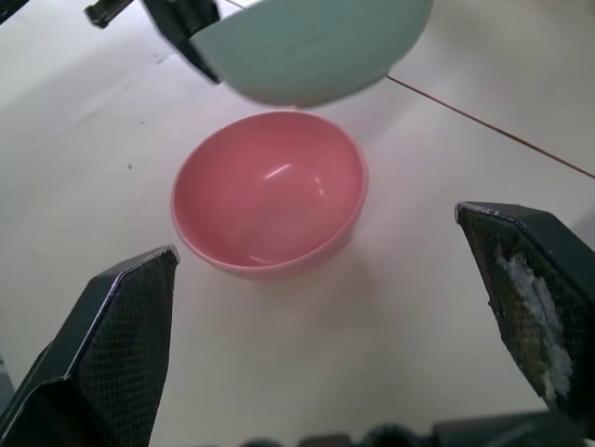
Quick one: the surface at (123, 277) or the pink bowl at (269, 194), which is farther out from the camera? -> The pink bowl at (269, 194)
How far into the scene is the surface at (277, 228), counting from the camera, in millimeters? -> 315 mm
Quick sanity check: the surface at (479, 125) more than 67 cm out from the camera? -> No
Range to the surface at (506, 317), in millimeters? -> 84 mm
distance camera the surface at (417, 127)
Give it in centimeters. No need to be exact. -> 37 cm
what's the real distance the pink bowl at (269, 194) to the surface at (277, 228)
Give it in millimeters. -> 33 mm
